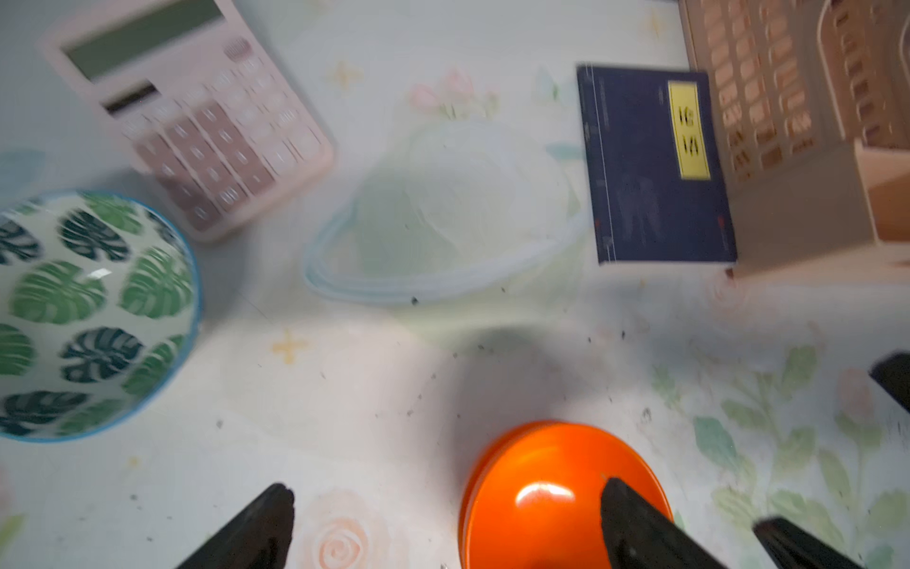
Project the fingertip-to-pink calculator at (181, 84) vector onto the approach axis: how long is it? Roughly is fine. About 0.20 metres
up or down, gripper frame, gripper line to the navy book at (659, 190), how far
Roughly is fine. Up: 0.04 metres
What is the lateral distance, with direction, from the gripper tips to the leaf-print bowl at (99, 275)? Roughly is fine. Left: 0.22 metres
How far ahead of the fingertips is the leaf-print bowl at (99, 275), measured along the gripper's pointing direction? Roughly is fine. About 0.13 metres
What's the depth to the navy book at (659, 190)? Roughly is fine. About 0.29 metres
Give the horizontal offset in the image from the fingertips to the pink calculator at (181, 84). Roughly is fine. Left: 0.18 metres
Quick one: is the navy book at (659, 190) leftward of the tool tip? Write 1 for yes and 0 for no. 0
